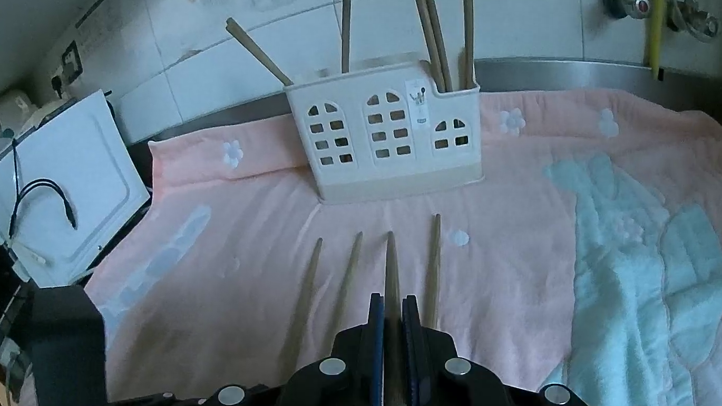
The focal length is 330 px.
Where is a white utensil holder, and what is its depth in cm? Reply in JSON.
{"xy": [379, 132], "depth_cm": 31.8}
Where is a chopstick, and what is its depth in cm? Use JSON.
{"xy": [232, 27], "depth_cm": 23.3}
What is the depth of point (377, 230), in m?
0.32
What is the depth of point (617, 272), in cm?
20.0
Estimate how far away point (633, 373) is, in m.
0.14
